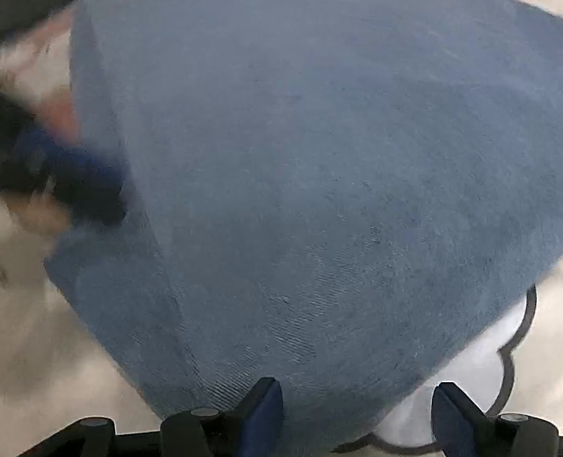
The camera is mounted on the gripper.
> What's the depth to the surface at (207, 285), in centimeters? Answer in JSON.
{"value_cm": 23}
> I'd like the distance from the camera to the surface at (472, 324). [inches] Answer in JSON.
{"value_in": 8}
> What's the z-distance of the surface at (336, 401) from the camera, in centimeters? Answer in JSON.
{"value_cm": 19}
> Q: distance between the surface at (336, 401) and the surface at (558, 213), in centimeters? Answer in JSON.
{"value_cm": 13}
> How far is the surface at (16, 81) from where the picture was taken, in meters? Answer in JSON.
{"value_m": 0.52}
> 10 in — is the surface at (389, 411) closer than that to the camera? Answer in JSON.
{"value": true}
